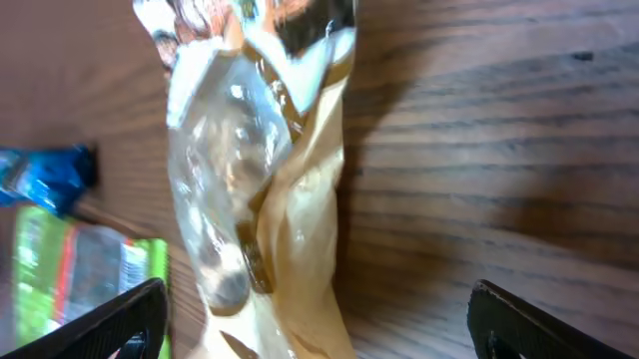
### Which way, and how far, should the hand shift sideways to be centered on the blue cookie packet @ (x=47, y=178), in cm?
20.7 centimeters left

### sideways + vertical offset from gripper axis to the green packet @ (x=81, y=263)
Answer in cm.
18.9 centimeters left / 9.8 centimeters down

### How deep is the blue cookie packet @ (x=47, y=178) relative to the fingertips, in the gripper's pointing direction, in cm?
15.0 centimeters

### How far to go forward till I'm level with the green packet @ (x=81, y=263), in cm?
13.2 centimeters

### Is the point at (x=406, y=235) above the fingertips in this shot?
yes

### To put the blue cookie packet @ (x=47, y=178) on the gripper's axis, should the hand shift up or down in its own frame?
down

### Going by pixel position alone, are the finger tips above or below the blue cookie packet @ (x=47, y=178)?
below

